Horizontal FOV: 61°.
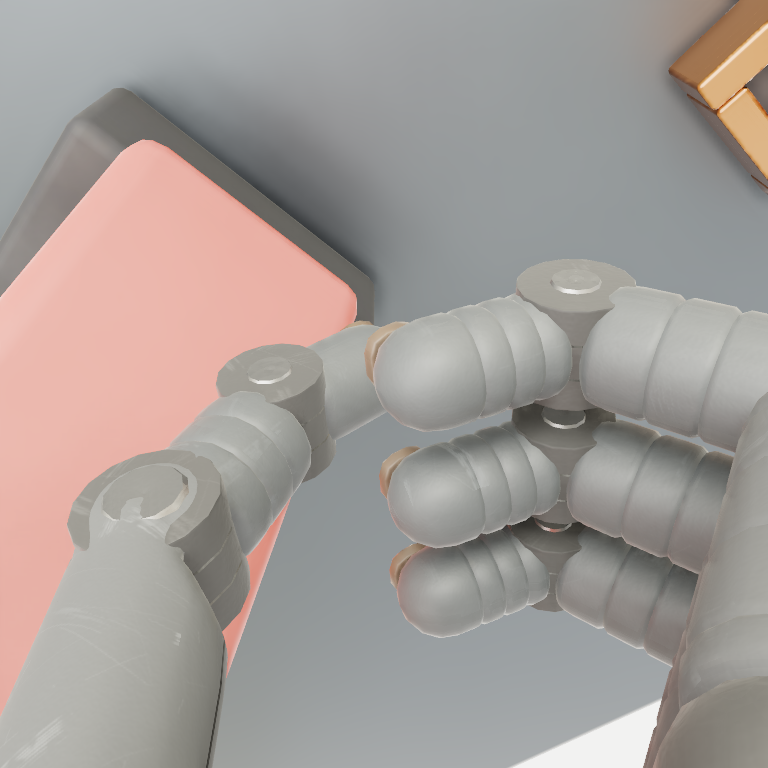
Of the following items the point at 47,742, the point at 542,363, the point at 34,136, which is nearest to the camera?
the point at 47,742

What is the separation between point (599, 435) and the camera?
3.83 inches

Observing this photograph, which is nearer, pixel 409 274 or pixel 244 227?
pixel 244 227

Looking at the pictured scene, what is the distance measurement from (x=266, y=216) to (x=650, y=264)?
168mm

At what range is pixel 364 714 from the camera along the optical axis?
0.526m

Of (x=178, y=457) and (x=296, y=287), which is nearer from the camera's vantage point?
(x=178, y=457)

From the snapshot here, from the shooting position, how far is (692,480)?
90mm

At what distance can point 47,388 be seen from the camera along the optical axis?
0.148m

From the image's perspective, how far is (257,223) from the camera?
20.7 cm

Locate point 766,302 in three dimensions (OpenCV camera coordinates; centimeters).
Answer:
(17.6, -3.8, 30.0)

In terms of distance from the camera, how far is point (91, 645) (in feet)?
0.233

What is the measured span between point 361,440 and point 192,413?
18.6 centimetres

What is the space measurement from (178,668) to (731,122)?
240 mm

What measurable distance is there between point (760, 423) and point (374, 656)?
454mm

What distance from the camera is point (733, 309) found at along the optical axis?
0.080 metres

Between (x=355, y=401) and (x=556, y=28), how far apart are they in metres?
0.184

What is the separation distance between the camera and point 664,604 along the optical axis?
0.332 feet

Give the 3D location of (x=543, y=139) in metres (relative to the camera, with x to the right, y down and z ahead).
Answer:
(0.063, -0.096, 0.256)

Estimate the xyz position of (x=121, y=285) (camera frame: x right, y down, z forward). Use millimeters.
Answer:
(-68, -26, 169)

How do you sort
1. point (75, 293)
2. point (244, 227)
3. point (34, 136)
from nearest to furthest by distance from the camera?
point (75, 293)
point (244, 227)
point (34, 136)

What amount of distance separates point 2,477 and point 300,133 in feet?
0.566

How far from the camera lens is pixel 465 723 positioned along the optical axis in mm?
536
